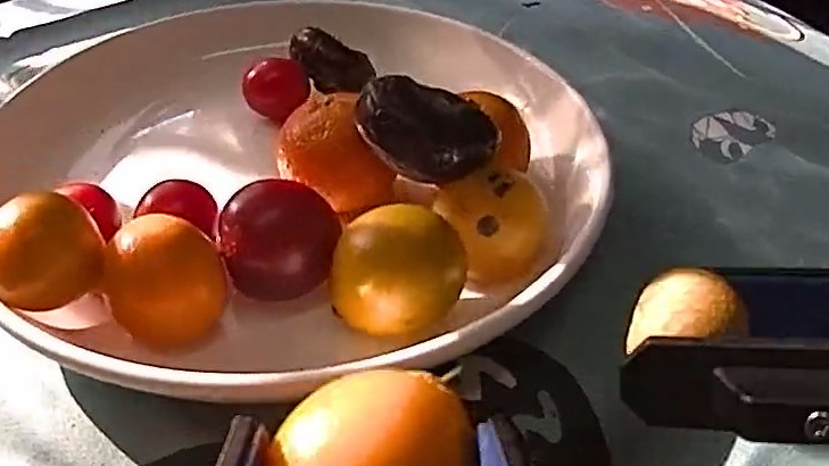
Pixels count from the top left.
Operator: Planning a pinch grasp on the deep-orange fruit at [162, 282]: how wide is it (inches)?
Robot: 1.4 inches
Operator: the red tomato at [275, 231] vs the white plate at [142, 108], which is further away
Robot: the white plate
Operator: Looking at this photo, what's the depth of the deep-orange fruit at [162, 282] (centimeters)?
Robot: 19.5 centimeters
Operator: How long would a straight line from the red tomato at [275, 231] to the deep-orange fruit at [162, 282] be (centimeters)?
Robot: 3.7 centimeters
